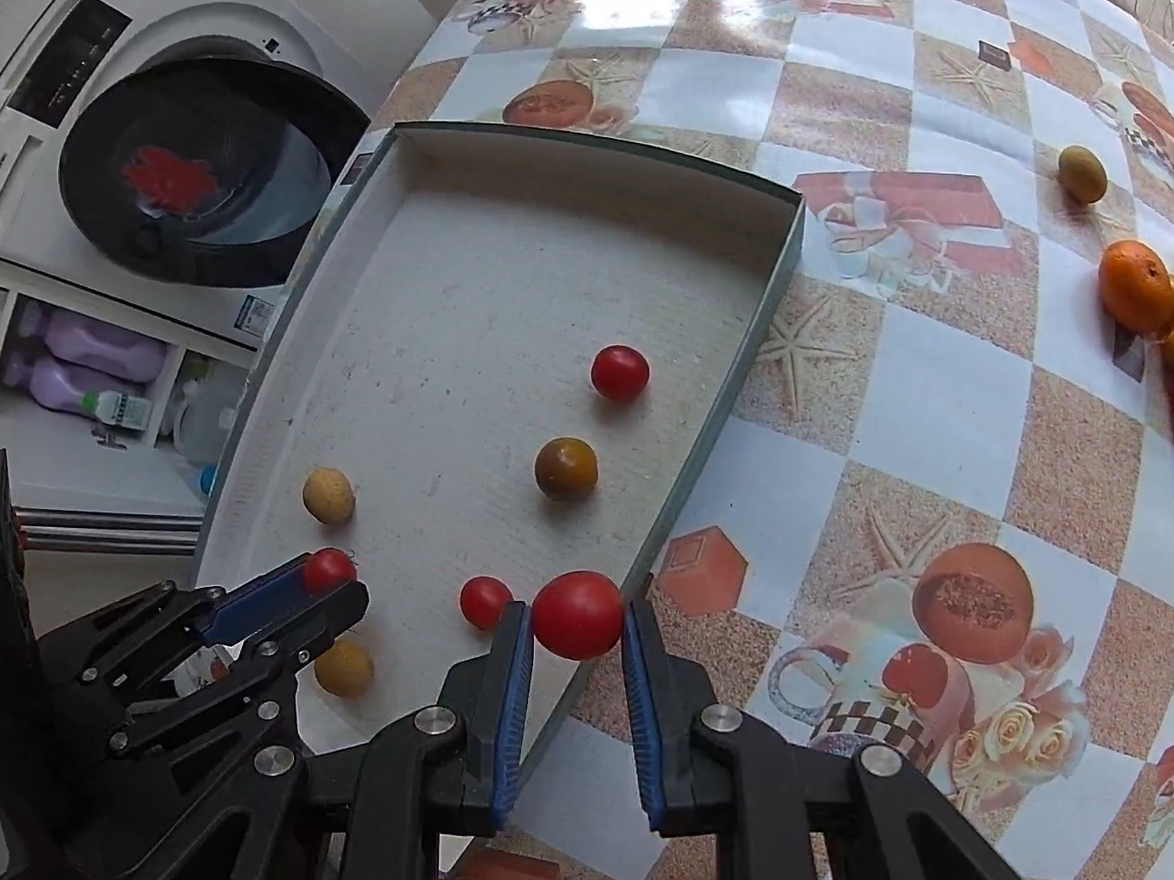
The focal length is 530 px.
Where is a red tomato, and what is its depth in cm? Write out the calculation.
Position in the image: (579, 610)
Edge pixels: (577, 571), (577, 660)
Apparent size = 660 − 571 = 89 px
True size ≈ 2.1 cm
Depth = focal length × true size ÷ apparent size = 530 × 2.1 ÷ 89 = 12.5 cm
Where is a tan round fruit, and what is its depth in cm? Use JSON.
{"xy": [329, 497], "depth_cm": 21.7}
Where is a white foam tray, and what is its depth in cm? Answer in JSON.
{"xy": [449, 313], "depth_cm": 22.9}
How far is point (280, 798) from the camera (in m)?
0.054
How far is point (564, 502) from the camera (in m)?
0.189
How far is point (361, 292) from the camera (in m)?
0.255
